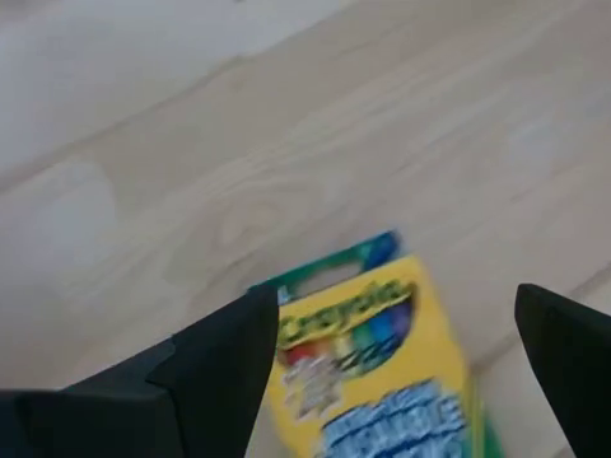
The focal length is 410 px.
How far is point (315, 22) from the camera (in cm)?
22.0
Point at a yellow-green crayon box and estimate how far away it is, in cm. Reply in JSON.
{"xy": [372, 392], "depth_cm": 14.8}
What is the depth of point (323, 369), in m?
0.151
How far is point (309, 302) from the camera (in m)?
0.156
